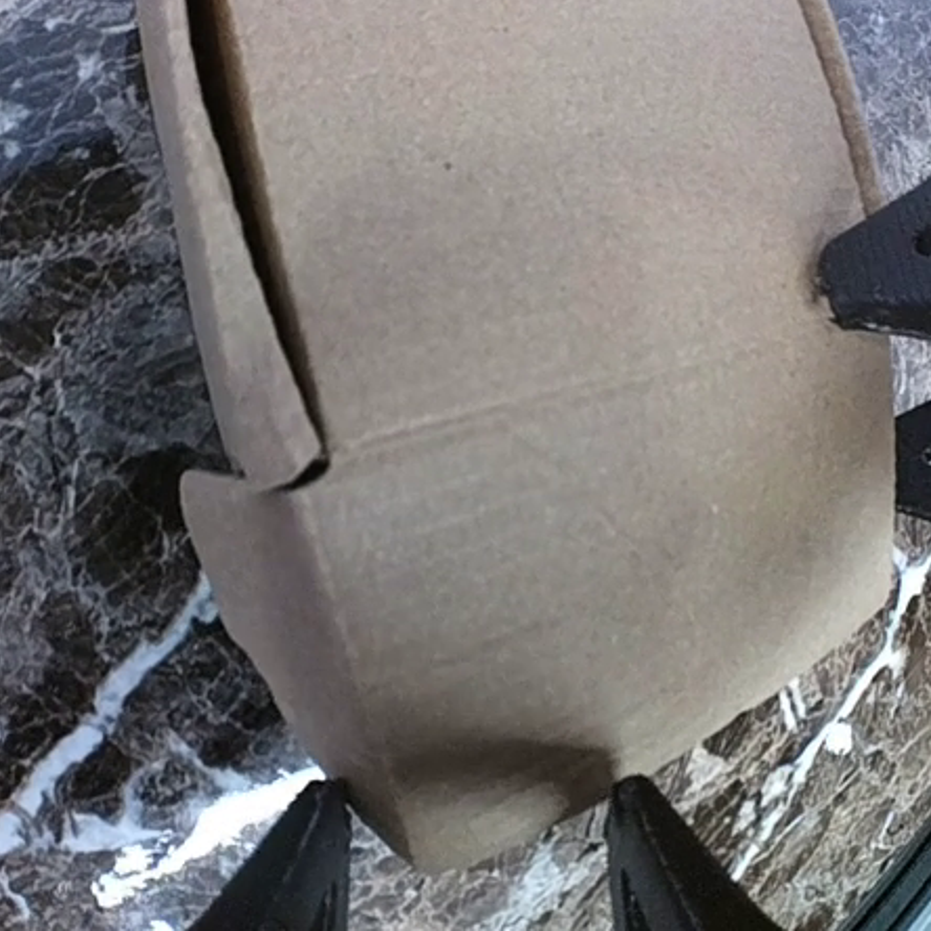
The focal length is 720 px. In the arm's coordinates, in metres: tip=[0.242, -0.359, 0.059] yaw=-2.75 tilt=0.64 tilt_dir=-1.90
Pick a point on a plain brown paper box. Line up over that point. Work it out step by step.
Plain brown paper box: pixel (512, 181)
Going straight down, the gripper lands at: (485, 812)
Error right in the image ~ -0.004 m
Error up in the image ~ 0.082 m
Image right, in the arm's axes = (cos(yaw), sin(yaw)) = (cos(-2.75), sin(-2.75)) = (-0.924, -0.382)
Image up, in the arm's axes = (-sin(yaw), cos(yaw)) = (0.382, -0.924)
Move = error right * image right + error up * image up = -0.004 * (-0.924, -0.382) + 0.082 * (0.382, -0.924) = (0.035, -0.074) m
New position = tip + move = (0.242, -0.359) + (0.035, -0.074) = (0.277, -0.433) m
Distance to move = sqrt(0.035**2 + (-0.074)**2) = 0.082 m
Lined up before moving (within 0.02 m)? 0.082 >= 0.02, so no
